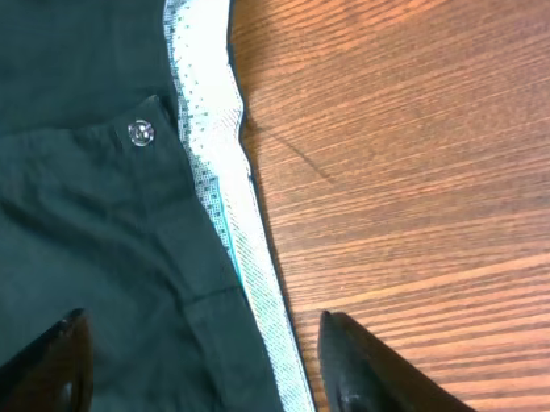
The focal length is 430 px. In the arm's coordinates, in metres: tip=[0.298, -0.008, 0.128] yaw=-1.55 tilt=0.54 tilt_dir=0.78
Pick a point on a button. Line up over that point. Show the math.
Button: at (142, 133)
Where the gripper would land: (319, 230)
Error right in the image ≈ -0.103 m
Error up in the image ≈ 0.052 m
Image right, in the arm's axes = (cos(yaw), sin(yaw)) = (cos(-1.55), sin(-1.55)) = (0.021, -1.000)
Image up, in the arm's axes = (-sin(yaw), cos(yaw)) = (1.000, 0.021)
Move = error right × image right + error up × image up = -0.103 × (0.021, -1.000) + 0.052 × (1.000, 0.021) = (0.050, 0.104) m
New position = tip + move = (0.298, -0.008) + (0.050, 0.104) = (0.348, 0.096) m
Distance to move = √(0.050² + 0.104²) = 0.115 m
Already lined up (within 0.02 m)? 0.115 ≥ 0.02, so no
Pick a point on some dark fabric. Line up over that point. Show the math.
Dark fabric: at (1, 220)
Where the gripper would land: (319, 230)
Error right in the image ≈ -0.220 m
Error up in the image ≈ -0.007 m (measured in the arm's xy plane; from this camera angle, the point appears above the landing spot)
Image right, in the arm's axes = (cos(yaw), sin(yaw)) = (cos(-1.55), sin(-1.55)) = (0.021, -1.000)
Image up, in the arm's axes = (-sin(yaw), cos(yaw)) = (1.000, 0.021)
Move = error right × image right + error up × image up = -0.220 × (0.021, -1.000) + (-0.007) × (1.000, 0.021) = (-0.012, 0.220) m
New position = tip + move = (0.298, -0.008) + (-0.012, 0.220) = (0.286, 0.212) m
Distance to move = √((-0.012)² + 0.220²) = 0.220 m
Already lined up (within 0.02 m)? 0.220 ≥ 0.02, so no
